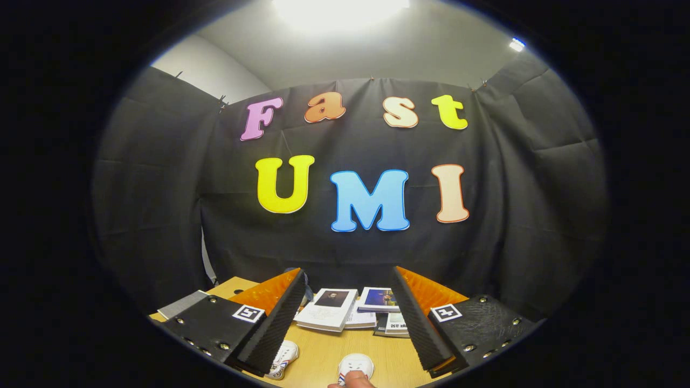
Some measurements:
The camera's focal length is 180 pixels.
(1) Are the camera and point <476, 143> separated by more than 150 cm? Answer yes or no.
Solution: no
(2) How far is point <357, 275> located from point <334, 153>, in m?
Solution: 0.632 m
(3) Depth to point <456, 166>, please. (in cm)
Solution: Around 67.6 cm.
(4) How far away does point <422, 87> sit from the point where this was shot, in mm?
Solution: Its depth is about 720 mm.
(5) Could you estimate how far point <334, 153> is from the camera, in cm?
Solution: Depth: 77.4 cm.
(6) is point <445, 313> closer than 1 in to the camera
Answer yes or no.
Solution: no
